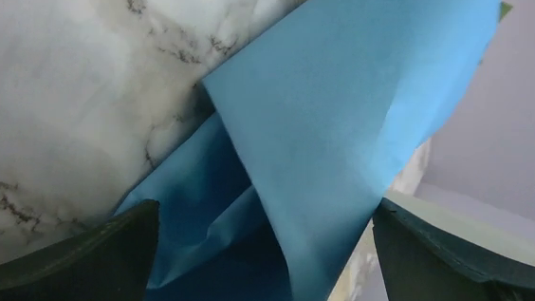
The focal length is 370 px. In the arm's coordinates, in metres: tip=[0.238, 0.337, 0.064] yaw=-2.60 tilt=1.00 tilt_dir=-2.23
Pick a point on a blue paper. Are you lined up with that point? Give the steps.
Blue paper: at (268, 197)
Where the gripper would land if it went straight down: (250, 200)
Gap right in the picture ≈ -0.014 m (measured in the arm's xy plane; from this camera angle, the point appears right of the landing spot)
Gap up in the picture ≈ 0.020 m
Picture right, in the arm's axes = (cos(yaw), sin(yaw)) = (cos(-2.60), sin(-2.60)) = (-0.857, -0.516)
Picture up, in the arm's axes = (-sin(yaw), cos(yaw)) = (0.516, -0.857)
Move = gap right × picture right + gap up × picture up = -0.014 × (-0.857, -0.516) + 0.020 × (0.516, -0.857) = (0.022, -0.010) m
New position = tip + move = (0.238, 0.337) + (0.022, -0.010) = (0.260, 0.327) m
Distance to move = √(0.022² + (-0.010)²) = 0.024 m
Lined up (within 0.02 m)? 0.024 ≥ 0.02, so no
